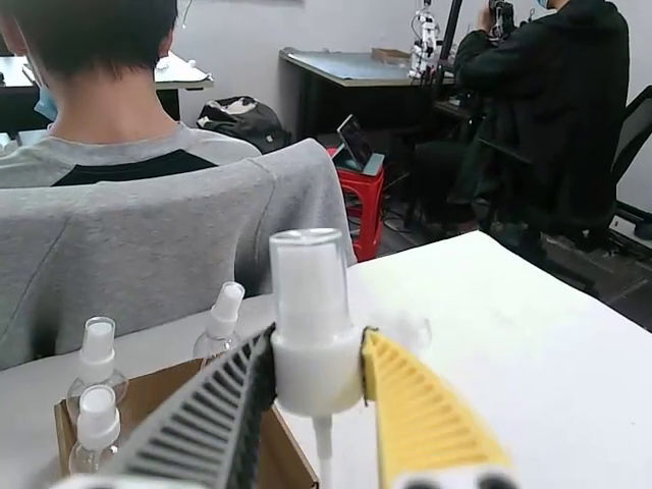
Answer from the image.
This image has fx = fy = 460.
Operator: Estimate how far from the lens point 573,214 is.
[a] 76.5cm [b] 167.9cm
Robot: [b]
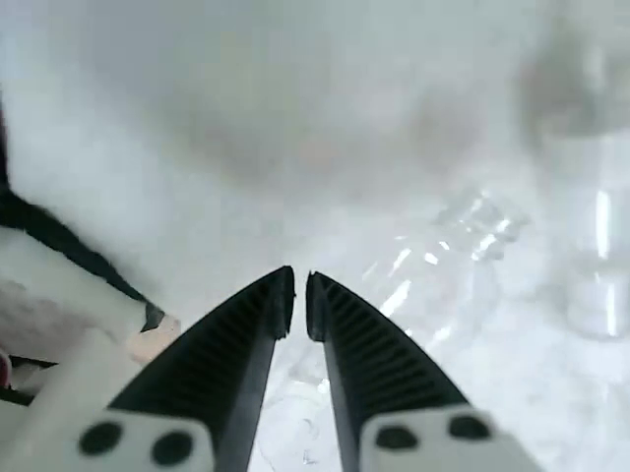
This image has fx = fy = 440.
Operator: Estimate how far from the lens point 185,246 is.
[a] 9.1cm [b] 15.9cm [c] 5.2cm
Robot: [b]
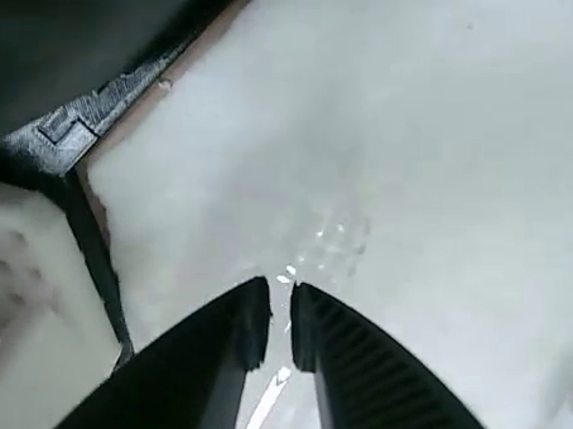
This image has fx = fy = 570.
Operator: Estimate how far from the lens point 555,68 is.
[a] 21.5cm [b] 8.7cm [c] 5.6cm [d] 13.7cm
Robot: [d]
